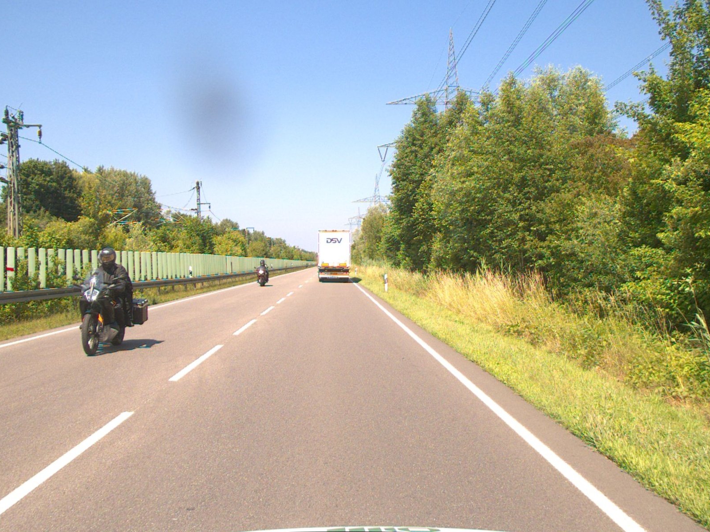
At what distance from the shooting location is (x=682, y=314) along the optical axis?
13.3 metres

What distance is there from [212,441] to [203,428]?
50 centimetres

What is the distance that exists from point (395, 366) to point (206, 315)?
1114 cm

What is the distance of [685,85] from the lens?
15137mm

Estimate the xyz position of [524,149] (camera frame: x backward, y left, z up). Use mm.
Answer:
(-25824, -6096, 3998)

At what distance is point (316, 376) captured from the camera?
9.74 m

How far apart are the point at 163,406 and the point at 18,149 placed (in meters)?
35.0

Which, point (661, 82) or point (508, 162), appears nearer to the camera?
point (661, 82)

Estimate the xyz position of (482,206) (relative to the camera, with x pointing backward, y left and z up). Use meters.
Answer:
(-30.03, -5.31, 2.38)

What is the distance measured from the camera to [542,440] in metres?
6.42

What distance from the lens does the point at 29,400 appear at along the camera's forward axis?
26.2 feet

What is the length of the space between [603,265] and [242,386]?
10701mm

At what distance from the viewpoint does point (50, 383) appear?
908 centimetres

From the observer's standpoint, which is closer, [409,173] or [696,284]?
[696,284]

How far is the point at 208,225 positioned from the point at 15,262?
126 feet

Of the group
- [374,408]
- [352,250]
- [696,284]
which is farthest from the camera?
[352,250]

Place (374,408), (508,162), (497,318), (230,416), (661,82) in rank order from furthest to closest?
(508,162) > (497,318) > (661,82) > (374,408) > (230,416)

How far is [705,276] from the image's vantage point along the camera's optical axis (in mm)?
12383

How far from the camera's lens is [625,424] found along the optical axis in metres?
6.38

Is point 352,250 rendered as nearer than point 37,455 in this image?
No

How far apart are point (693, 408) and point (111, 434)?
6192mm

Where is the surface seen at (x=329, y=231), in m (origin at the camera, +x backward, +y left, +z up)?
(-55.53, 1.99, 2.54)

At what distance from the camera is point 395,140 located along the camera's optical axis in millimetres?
46226
